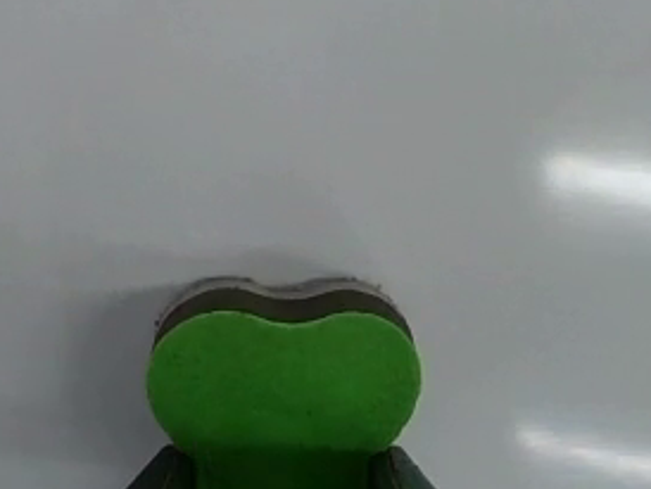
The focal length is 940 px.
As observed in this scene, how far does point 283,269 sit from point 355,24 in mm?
35

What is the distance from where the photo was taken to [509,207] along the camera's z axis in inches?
5.43

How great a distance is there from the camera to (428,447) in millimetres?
147

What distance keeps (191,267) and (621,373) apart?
0.070 metres

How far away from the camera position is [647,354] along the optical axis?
14.7 cm

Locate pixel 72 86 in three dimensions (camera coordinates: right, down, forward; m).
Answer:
(-0.034, -0.021, 0.126)

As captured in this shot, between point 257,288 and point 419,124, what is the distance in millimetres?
32

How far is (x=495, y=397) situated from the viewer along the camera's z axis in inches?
5.76

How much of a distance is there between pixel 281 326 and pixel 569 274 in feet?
0.152

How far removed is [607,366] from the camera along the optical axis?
0.481ft

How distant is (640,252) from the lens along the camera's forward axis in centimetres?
14.2

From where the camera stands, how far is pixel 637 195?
0.459 ft

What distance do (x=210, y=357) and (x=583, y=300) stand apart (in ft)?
0.191

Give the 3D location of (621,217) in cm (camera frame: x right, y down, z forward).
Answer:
(4.4, -0.4, 14.0)

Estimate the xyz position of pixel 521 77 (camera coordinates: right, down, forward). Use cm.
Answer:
(2.7, -2.3, 13.3)

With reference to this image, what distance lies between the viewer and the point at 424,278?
0.458 feet

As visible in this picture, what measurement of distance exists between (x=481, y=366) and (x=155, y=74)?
65 mm

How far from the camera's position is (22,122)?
12.6 centimetres
